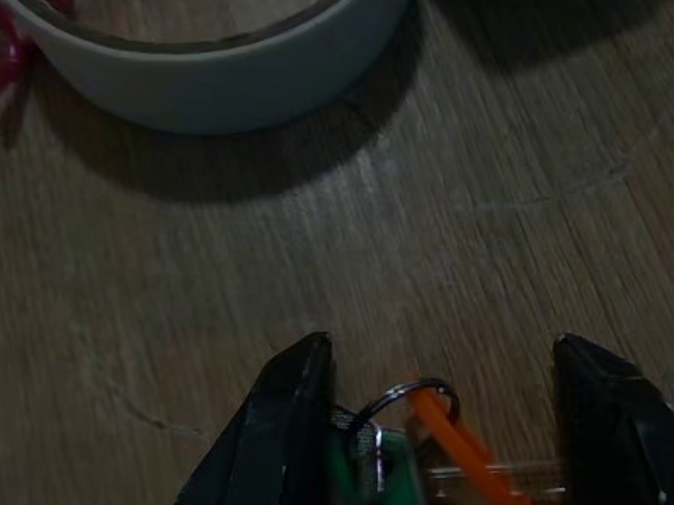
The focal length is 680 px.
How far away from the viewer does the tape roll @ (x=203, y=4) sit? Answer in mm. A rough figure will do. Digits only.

137

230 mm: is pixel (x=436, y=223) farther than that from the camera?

no

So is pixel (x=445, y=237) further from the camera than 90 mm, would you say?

yes

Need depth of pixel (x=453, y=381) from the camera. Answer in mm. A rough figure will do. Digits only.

106

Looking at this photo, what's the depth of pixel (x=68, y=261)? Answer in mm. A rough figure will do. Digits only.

121

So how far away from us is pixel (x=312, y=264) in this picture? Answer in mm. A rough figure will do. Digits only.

120

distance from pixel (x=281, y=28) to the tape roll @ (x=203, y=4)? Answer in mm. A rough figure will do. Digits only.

38

